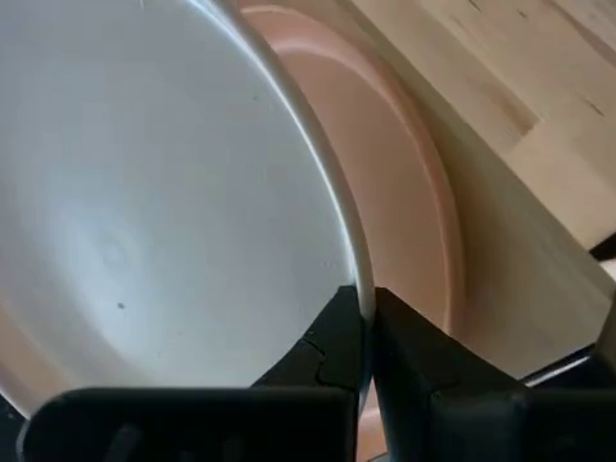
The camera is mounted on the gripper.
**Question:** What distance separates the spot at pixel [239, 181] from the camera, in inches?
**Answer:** 4.5 in

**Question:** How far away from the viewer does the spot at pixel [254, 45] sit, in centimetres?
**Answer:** 8.3 cm

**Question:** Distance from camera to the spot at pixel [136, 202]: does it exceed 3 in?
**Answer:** yes

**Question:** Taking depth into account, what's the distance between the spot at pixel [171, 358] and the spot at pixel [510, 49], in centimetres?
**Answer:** 24.3 cm

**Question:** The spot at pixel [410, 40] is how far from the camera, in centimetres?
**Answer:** 28.7 cm

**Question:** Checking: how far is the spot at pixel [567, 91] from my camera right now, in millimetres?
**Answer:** 218 mm

